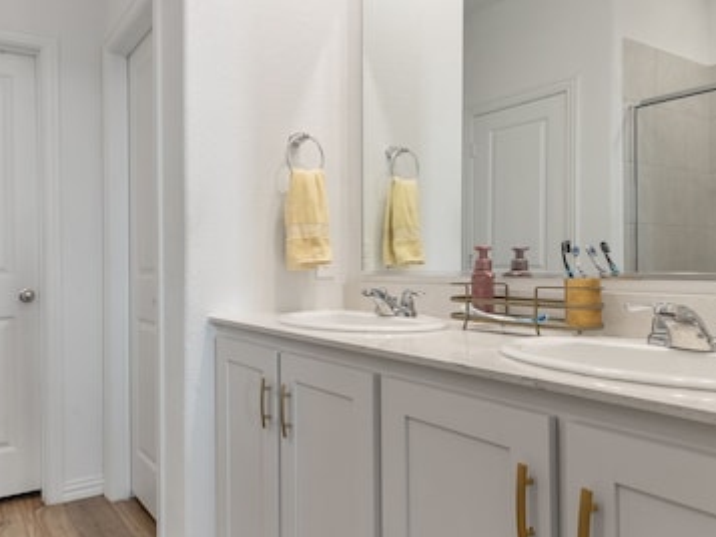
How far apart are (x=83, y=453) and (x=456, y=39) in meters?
2.17

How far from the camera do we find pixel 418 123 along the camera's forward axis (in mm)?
1868

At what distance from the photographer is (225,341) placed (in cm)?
161

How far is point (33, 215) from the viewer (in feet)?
7.27

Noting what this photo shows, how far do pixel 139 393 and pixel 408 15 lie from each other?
1774 millimetres

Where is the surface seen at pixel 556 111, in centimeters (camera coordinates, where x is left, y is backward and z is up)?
(-47, -150, 39)

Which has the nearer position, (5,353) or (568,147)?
(568,147)

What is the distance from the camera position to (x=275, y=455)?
1407 millimetres

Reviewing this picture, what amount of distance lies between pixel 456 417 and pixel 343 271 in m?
1.14

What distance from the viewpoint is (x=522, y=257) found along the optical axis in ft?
5.24

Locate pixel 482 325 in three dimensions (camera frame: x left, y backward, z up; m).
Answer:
(-0.31, -1.58, -0.15)

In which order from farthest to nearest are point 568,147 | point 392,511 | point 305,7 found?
point 305,7 → point 568,147 → point 392,511

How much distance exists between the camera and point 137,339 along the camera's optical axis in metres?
2.29

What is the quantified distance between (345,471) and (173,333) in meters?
0.79

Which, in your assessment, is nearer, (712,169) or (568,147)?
(712,169)

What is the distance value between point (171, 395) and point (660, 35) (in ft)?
5.10

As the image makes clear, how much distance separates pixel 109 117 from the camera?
7.54 feet

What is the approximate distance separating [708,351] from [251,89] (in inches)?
53.4

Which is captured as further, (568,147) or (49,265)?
(49,265)

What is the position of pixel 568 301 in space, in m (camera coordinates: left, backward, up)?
(-0.46, -1.39, -0.07)

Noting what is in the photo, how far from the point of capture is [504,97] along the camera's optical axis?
1629 mm

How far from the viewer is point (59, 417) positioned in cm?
222

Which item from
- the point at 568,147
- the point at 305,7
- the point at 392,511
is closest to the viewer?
the point at 392,511
